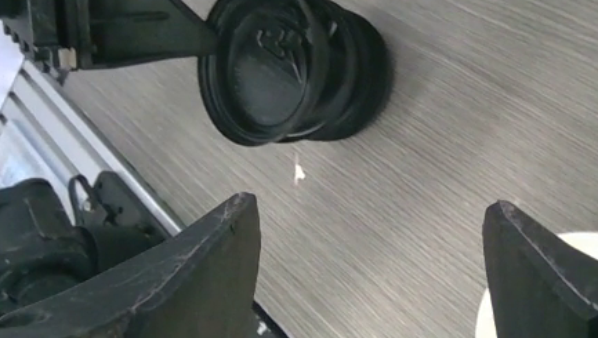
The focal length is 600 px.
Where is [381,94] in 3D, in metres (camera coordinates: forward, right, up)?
(0.384, 0.054, 0.049)

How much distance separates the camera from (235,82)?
0.357 m

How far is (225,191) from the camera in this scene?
0.495 meters

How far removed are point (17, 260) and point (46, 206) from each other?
5.0 centimetres

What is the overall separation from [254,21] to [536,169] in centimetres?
18.4

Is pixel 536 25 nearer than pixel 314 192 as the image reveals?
Yes

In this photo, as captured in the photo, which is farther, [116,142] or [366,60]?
[116,142]

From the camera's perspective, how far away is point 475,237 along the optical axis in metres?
0.356

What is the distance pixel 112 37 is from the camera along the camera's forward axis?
12.38 inches

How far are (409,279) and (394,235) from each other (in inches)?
1.19

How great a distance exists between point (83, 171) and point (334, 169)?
0.984 ft

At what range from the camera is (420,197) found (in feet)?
1.257

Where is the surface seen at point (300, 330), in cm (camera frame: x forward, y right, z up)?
(43.3, 0.3, -11.4)

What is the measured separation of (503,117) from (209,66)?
0.587ft

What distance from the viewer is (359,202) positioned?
0.412 m

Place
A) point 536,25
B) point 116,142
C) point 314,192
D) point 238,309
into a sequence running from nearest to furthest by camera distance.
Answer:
point 238,309 < point 536,25 < point 314,192 < point 116,142

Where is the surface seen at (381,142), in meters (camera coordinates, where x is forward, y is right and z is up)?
(0.406, 0.057, 0.018)

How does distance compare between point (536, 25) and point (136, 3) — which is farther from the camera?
point (536, 25)

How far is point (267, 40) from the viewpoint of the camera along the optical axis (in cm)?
33.8

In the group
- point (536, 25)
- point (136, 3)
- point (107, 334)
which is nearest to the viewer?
point (107, 334)

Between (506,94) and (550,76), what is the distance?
29 millimetres

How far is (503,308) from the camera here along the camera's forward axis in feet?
0.407

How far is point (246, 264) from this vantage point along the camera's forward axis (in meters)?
0.140
